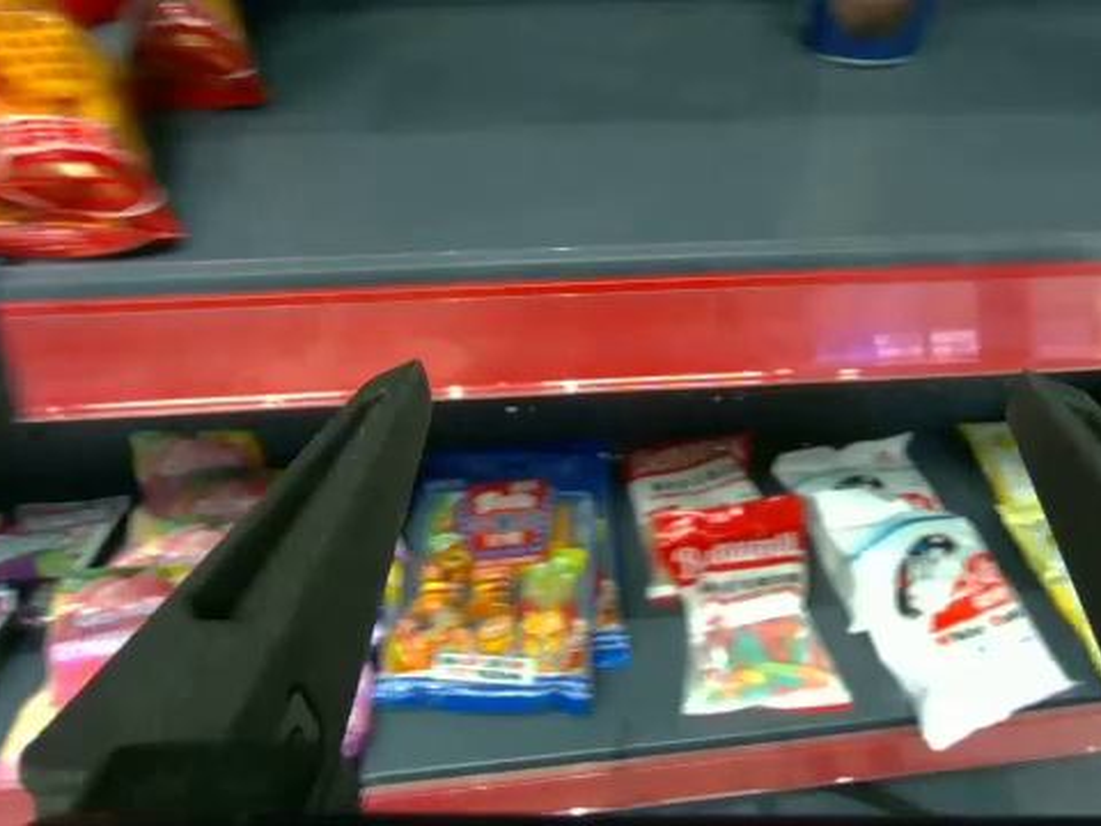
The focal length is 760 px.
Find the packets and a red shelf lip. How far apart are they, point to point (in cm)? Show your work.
Packets: pixel (739, 597), depth ≈ 57.8 cm
Red shelf lip: pixel (670, 333), depth ≈ 25.8 cm
Gap across the image ≈ 17.2 cm
Depth gap = 57.8 - 25.8 = 32.0 cm
Straight-line distance = √(gap across the image² + depth gap²) = √(17.2² + 32.0²) = 36.3 cm
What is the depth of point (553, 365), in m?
0.259
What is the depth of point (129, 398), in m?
0.253
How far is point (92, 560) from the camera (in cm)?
62.3
